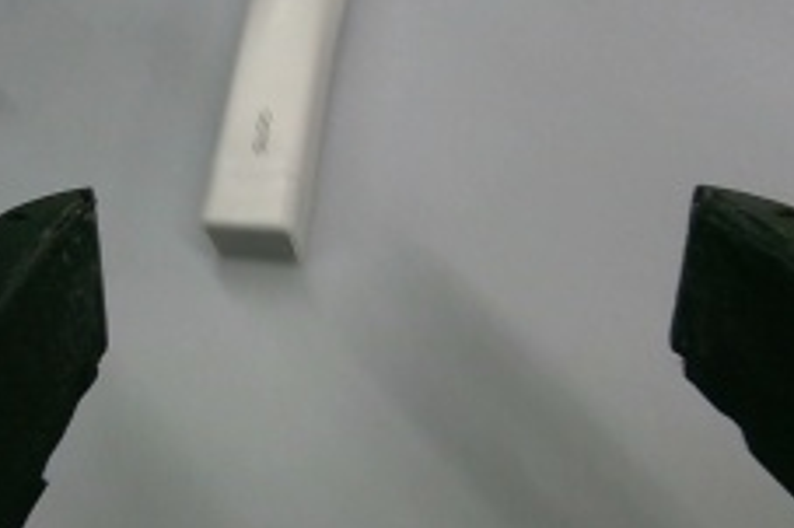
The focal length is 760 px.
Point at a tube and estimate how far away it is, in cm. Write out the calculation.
Position in the image: (274, 99)
Edges: (233, 70), (330, 88)
Size in the image = sqrt((330 - 233)**2 + (88 - 70)**2) = 99 px
Physical size ~ 2.2 cm
Distance = focal length * physical size / size in the image = 760 * 2.2 / 99 = 16.9 cm
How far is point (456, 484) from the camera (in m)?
0.140
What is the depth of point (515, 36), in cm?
19.0
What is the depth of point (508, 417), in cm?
14.5
